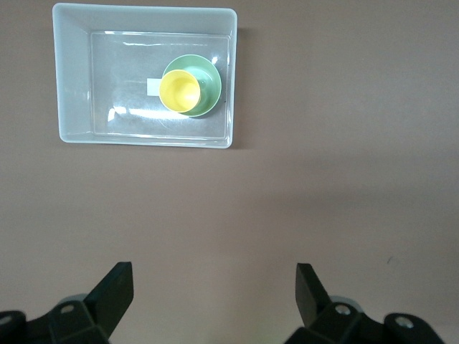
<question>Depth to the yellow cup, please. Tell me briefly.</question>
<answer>I'd say 0.523 m.</answer>
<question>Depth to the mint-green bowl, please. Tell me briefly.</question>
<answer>I'd say 0.575 m.</answer>
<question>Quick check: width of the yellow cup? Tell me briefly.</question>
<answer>About 0.075 m.</answer>
